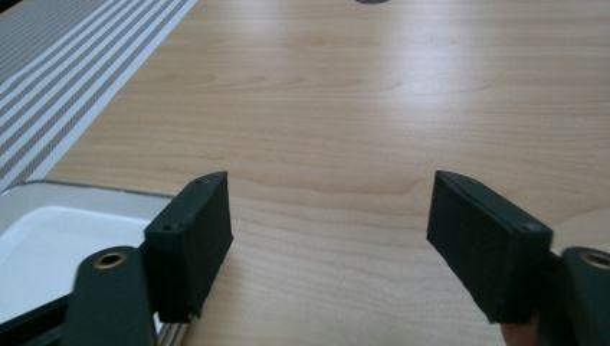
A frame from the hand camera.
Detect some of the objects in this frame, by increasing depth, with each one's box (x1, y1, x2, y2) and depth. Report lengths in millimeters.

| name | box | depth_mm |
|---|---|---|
| white tray | [0, 182, 171, 323] | 196 |
| striped cloth | [0, 0, 196, 190] | 348 |

